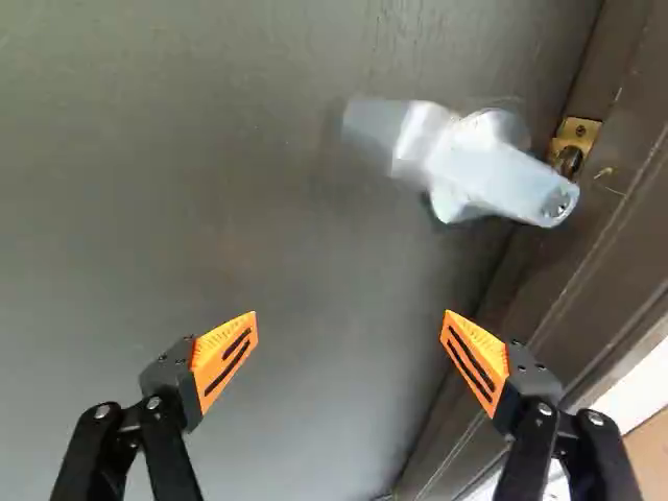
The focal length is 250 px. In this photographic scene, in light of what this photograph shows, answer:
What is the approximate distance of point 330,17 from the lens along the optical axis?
0.330 ft

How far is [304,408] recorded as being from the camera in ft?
0.857

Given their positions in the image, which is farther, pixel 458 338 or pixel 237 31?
pixel 458 338

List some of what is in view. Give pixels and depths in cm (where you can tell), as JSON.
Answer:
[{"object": "handle", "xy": [479, 172]}, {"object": "brass plate", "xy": [575, 139], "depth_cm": 18.1}]

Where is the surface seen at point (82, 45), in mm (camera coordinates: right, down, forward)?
(-95, -78, 85)

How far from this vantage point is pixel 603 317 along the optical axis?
0.183 metres

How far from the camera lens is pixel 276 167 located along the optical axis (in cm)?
12.7

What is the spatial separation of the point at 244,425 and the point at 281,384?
6.7cm

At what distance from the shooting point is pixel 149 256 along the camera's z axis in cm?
13.4

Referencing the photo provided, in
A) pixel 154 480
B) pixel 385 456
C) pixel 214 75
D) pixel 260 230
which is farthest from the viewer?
pixel 385 456

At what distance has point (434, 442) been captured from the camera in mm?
438

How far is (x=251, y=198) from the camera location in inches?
5.29

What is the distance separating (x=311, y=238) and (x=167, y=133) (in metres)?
0.085

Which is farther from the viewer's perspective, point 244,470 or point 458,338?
point 244,470

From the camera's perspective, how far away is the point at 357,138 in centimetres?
13.2

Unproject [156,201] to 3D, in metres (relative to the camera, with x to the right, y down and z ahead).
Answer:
(-0.092, -0.029, 0.121)

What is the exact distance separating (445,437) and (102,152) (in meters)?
0.526

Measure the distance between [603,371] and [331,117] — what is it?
0.273 m
